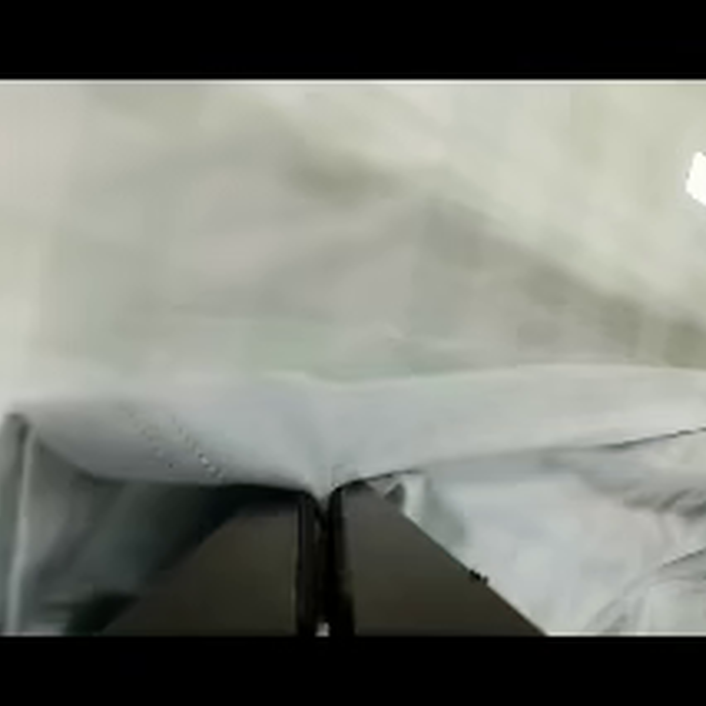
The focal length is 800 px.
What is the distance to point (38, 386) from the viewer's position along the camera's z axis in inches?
9.53

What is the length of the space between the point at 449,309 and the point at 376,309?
0.147 feet

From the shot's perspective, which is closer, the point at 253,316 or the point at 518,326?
the point at 253,316

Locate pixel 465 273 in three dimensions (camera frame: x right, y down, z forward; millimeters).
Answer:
(51, -36, 366)

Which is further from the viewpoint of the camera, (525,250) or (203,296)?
(525,250)

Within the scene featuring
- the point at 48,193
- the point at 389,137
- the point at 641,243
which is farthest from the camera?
the point at 641,243

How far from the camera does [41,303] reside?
0.241m

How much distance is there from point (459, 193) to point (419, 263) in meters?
0.039

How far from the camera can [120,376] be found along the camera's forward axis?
0.260 m

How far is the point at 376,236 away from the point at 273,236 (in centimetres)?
5.1

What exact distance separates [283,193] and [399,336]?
0.083 metres

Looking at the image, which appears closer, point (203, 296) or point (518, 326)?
point (203, 296)

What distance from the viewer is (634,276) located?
0.461m

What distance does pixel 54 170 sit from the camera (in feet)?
0.789

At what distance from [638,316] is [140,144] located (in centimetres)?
31.8

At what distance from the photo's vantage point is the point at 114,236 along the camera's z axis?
255 millimetres

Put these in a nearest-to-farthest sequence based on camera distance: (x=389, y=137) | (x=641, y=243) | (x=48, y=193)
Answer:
(x=48, y=193), (x=389, y=137), (x=641, y=243)

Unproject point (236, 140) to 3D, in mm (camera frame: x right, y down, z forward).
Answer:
(-41, -75, 281)

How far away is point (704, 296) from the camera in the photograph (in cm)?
51.8

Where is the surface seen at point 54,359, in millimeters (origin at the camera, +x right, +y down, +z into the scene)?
(-93, 2, 245)

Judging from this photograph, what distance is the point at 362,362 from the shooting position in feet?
1.083

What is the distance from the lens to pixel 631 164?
446 millimetres

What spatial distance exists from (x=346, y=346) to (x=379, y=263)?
3.8 centimetres
